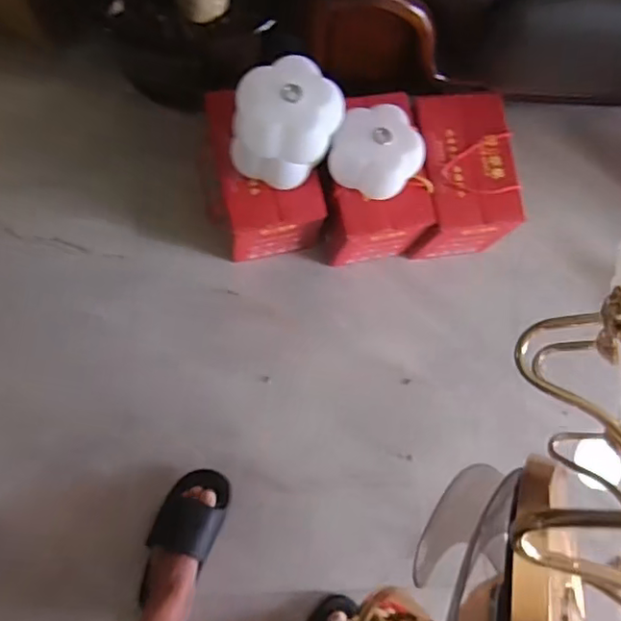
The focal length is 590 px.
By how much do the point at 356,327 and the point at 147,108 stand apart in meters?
0.675

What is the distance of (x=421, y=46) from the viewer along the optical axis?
103.1 centimetres

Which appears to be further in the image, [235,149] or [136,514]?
[136,514]

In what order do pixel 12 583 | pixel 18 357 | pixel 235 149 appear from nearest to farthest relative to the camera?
pixel 235 149 → pixel 12 583 → pixel 18 357

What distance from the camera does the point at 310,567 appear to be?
1.154 m

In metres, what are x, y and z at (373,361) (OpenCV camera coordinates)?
(0.134, 0.110, 1.256)

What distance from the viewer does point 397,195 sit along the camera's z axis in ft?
3.419

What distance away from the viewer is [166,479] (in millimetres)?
1218

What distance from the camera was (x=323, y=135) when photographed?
0.917 m

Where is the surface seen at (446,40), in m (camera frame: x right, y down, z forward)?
(0.239, -0.474, 1.036)

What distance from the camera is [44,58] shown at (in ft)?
4.389

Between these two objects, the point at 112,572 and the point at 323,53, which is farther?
the point at 112,572

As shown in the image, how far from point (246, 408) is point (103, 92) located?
0.783 meters

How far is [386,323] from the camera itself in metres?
1.267

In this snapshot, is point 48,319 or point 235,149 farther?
point 48,319

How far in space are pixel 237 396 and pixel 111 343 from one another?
29.5 centimetres

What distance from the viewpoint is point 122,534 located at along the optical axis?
120.6 cm

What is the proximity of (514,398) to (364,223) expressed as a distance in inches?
19.67

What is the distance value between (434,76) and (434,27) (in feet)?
0.302

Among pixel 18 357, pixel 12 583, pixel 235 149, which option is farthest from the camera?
pixel 18 357

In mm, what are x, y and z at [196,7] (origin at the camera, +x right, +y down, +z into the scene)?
(-180, -479, 931)

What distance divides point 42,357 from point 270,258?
52.6 centimetres

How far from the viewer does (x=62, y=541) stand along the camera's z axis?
1.177 metres
